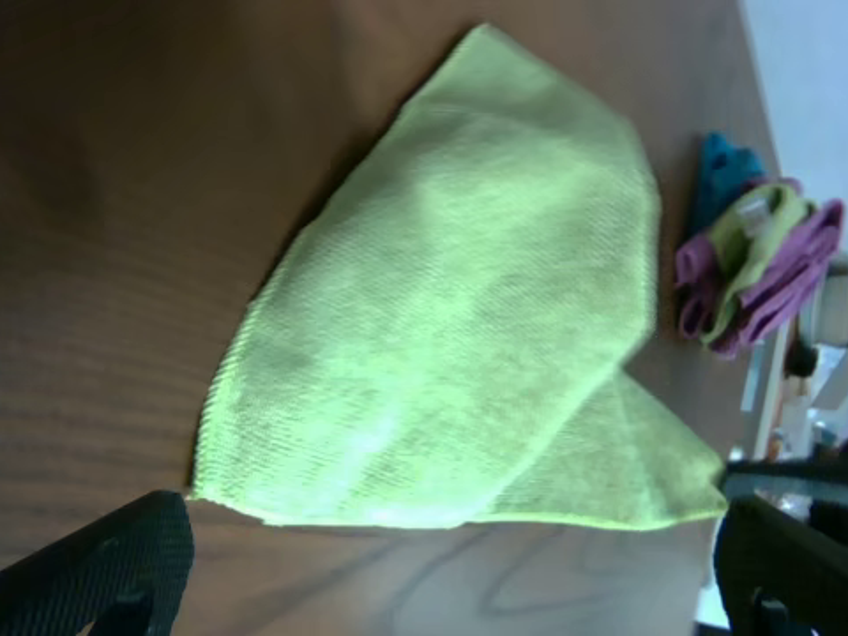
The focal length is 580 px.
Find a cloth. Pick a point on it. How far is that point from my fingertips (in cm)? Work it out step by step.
Where the fingertips would meet: at (441, 522), depth ~ 9.5 cm
Cloth: at (426, 405), depth ~ 21.8 cm
Forward = object depth - fingertip depth = 21.8 - 9.5 = 12.3 cm
Right of the fingertips ~ -0.7 cm
Down from the fingertips ~ -0.1 cm
Distance = sqrt(forward**2 + right**2 + down**2) = sqrt(12.3**2 + (-0.7)**2 + (-0.1)**2) = 12.3 cm
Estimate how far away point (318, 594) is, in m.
0.24
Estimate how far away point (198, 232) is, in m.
0.17
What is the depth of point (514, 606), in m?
0.39
